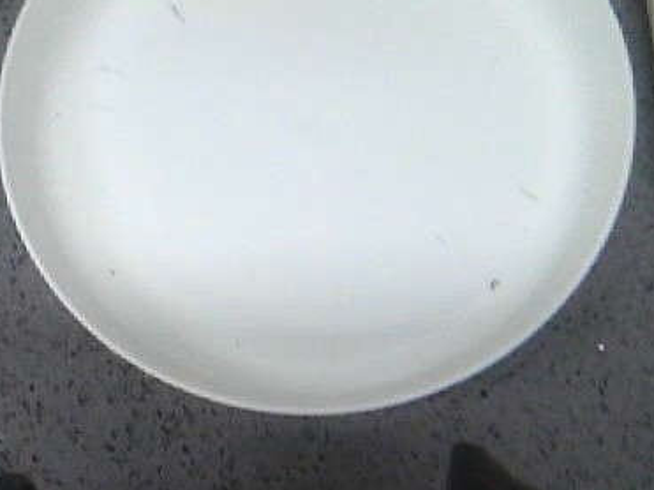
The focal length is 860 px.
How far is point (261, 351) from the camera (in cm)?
24.6
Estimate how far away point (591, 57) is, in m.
0.252
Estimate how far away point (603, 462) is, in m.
0.235
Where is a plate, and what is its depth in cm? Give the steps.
Location: (316, 155)
Edge pixels: (2, 179), (626, 179)
Span in the image = 626 - 2 = 624 px
Real span ≈ 17.3 cm
Distance = focal length × real span / span in the image = 860 × 17.3 / 624 = 23.8 cm
